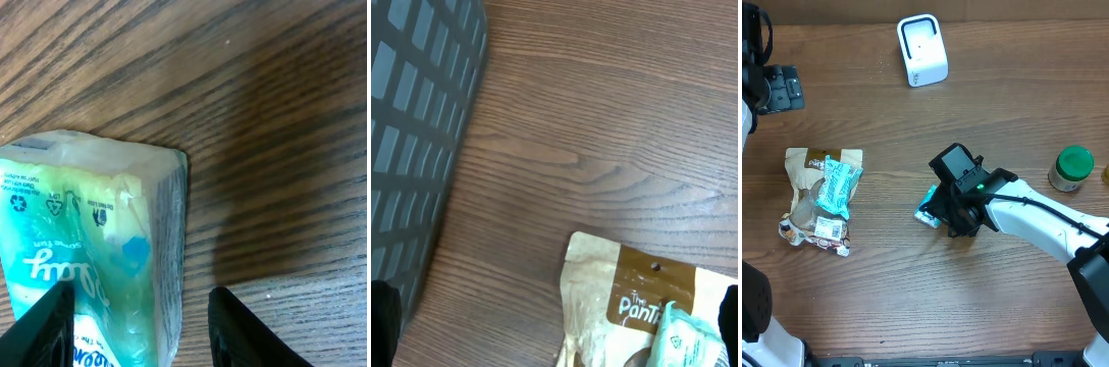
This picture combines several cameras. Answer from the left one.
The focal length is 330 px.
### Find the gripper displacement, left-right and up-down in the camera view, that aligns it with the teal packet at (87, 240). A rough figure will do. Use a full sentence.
To aim the arm at the teal packet at (87, 240), jog it 15mm to the left and 24mm up.

